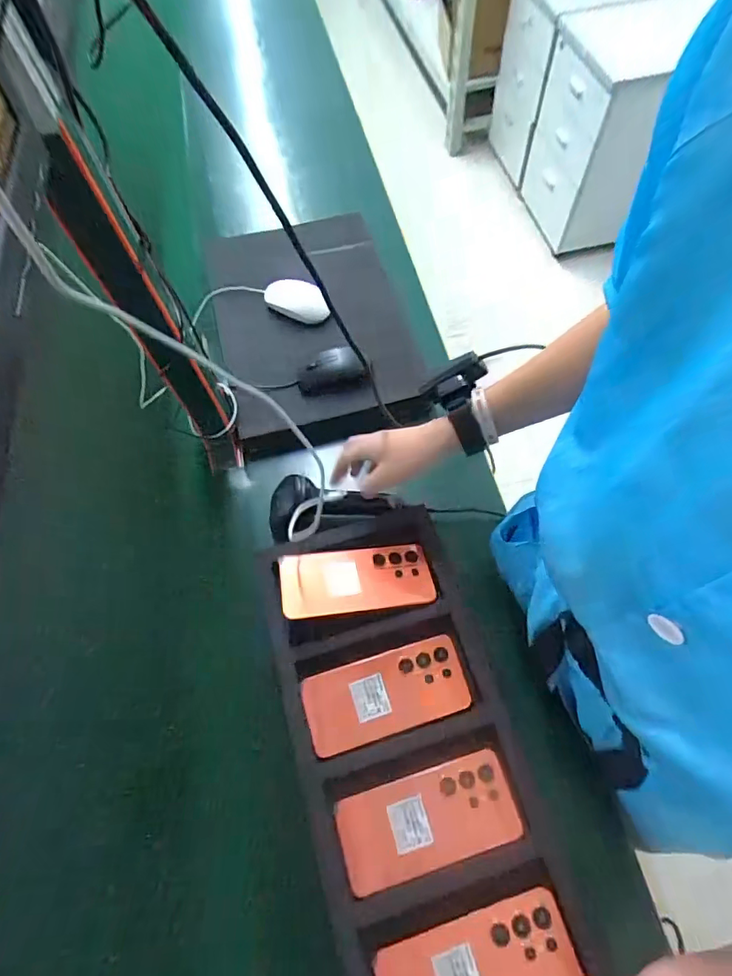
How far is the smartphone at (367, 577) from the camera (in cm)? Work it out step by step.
Opposite edges: (279, 589), (432, 576)
True span across the line of sight ~ 17.5 cm
Apparent span = sqrt((432 - 279)**2 + (589 - 576)**2) = 154 px
Focal length ~ 490 px
Distance from the camera = focal length * true span / apparent span = 490 * 17.5 / 154 = 55.7 cm
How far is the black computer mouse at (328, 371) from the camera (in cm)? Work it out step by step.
Opposite edges: (297, 380), (368, 366)
True span across the line of sight ~ 10.5 cm
Apparent span = sqrt((368 - 297)**2 + (380 - 366)**2) = 72 px
Distance from the camera = focal length * true span / apparent span = 490 * 10.5 / 72 = 71.5 cm
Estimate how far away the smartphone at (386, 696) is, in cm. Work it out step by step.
Opposite edges: (306, 722), (464, 669)
True span across the line of sight ~ 17.5 cm
Apparent span = sqrt((464 - 306)**2 + (722 - 669)**2) = 167 px
Distance from the camera = focal length * true span / apparent span = 490 * 17.5 / 167 = 51.3 cm
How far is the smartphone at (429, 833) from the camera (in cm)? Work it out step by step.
Opposite edges: (342, 854), (512, 794)
True span across the line of sight ~ 17.3 cm
Apparent span = sqrt((512 - 342)**2 + (854 - 794)**2) = 180 px
Distance from the camera = focal length * true span / apparent span = 490 * 17.3 / 180 = 47.1 cm
